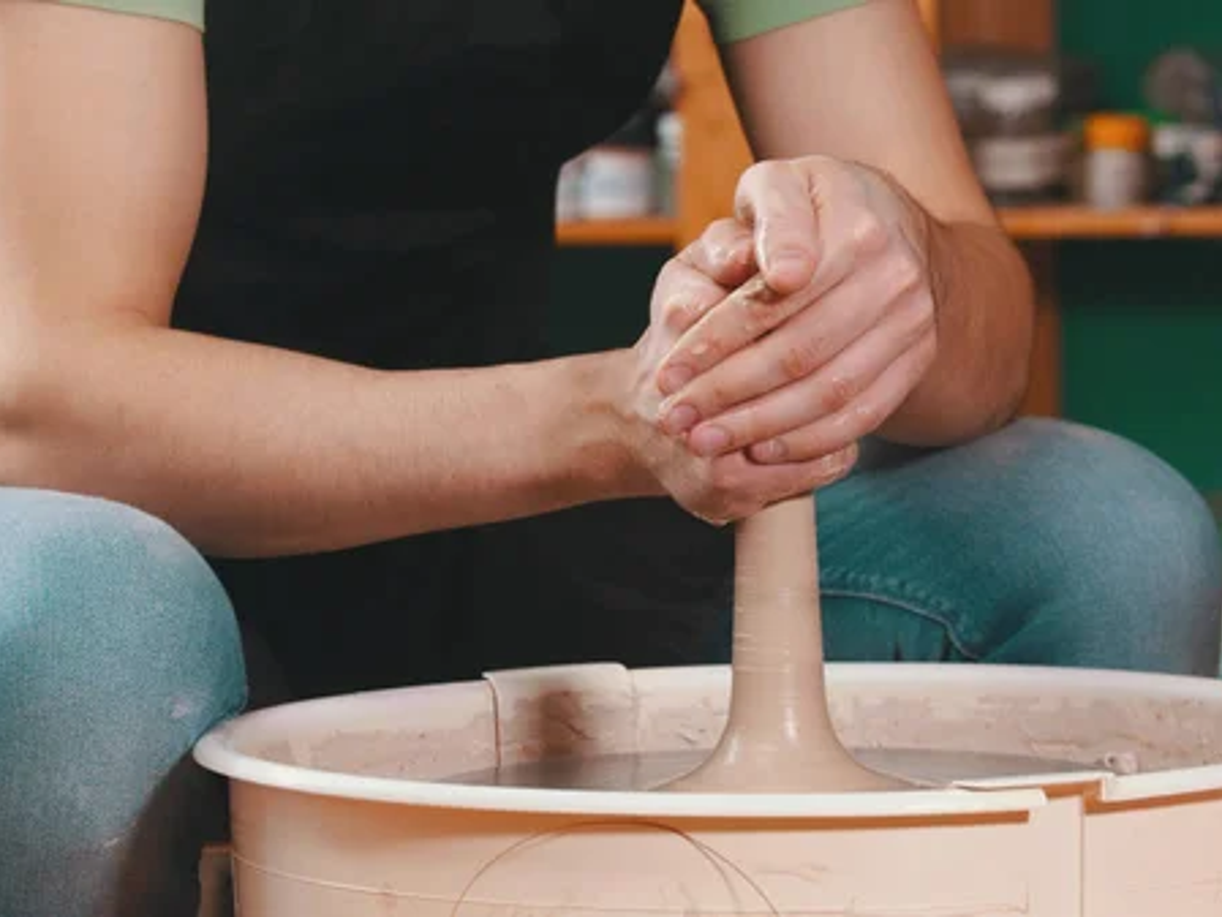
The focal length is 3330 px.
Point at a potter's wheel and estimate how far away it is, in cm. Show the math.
Pixel: (692, 760)
Opposite edges: (447, 776), (1079, 765)
Size in the image = √((1079 − 447)² + (776 − 765)²) = 632 px
Actual size ≈ 24.0 cm
Distance from the camera = focal length × actual size / size in the image = 3330 × 24.0 / 632 = 126.5 cm
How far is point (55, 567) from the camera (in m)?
1.160
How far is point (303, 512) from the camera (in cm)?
123.3
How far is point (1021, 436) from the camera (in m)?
1.407
